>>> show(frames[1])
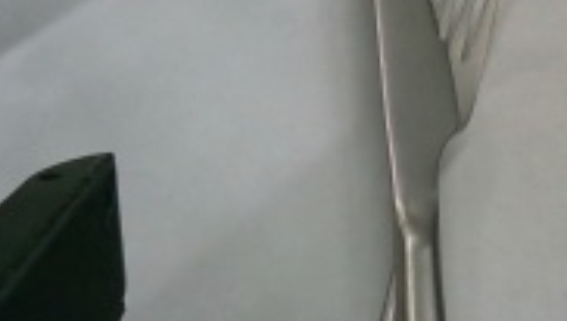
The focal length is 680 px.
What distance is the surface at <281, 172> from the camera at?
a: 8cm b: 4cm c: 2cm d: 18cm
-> d
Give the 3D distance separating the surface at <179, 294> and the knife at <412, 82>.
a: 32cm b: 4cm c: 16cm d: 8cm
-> d
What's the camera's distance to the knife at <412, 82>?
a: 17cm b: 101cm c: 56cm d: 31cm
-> a
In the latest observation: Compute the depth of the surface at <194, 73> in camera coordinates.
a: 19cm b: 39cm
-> a
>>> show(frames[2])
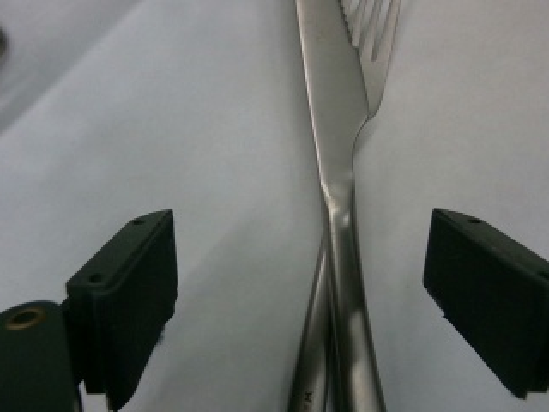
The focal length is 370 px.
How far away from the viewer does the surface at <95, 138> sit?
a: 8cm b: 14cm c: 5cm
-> b
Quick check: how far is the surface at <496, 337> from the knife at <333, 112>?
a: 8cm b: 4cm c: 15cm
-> a
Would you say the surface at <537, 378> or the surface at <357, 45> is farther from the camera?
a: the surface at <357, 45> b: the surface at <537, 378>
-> a
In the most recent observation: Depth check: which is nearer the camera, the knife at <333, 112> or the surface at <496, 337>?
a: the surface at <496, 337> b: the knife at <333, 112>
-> a
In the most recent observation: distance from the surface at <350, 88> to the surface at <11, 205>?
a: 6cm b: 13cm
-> b
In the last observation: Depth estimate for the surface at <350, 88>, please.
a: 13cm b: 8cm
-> a
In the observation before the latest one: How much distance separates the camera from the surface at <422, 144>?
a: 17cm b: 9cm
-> a
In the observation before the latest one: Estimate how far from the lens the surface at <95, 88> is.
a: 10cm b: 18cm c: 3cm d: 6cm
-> b
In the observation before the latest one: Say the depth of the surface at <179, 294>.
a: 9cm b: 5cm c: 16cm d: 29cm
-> c
